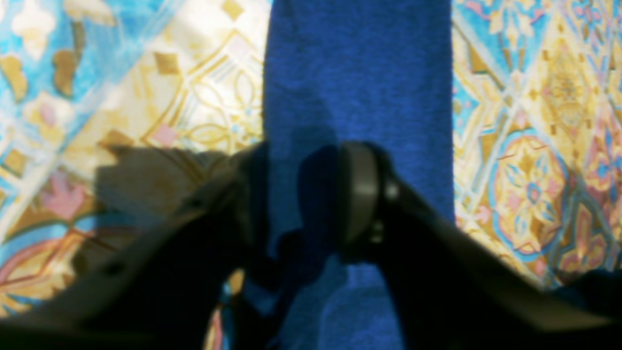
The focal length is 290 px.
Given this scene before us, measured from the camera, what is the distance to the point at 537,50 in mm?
194

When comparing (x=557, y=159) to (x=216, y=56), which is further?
(x=557, y=159)

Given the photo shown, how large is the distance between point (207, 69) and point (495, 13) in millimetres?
178

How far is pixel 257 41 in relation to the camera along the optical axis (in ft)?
0.36

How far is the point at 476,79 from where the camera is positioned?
0.557 feet

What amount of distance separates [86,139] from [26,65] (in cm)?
2.6

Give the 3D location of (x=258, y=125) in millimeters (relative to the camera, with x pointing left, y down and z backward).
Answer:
(20, -19, -111)

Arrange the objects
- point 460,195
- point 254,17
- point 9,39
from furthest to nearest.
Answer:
point 460,195 → point 254,17 → point 9,39

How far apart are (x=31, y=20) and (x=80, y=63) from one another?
0.053 ft

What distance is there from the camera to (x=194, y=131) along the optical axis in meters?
0.10

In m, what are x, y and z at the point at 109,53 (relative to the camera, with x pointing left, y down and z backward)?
(0.064, -0.039, -0.092)

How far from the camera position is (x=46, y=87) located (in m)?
0.09

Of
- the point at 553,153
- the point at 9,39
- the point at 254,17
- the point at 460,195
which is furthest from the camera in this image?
the point at 553,153

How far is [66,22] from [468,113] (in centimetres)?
18.5

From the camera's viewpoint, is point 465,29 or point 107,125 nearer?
point 107,125

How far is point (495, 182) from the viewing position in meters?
0.18

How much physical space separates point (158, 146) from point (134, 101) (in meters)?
0.02

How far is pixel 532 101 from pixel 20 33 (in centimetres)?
25.8

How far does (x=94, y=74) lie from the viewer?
91 mm

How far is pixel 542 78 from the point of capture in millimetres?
196

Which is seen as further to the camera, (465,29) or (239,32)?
(465,29)

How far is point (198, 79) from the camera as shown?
0.10 meters

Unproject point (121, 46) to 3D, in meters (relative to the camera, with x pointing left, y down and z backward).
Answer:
(0.062, -0.042, -0.093)
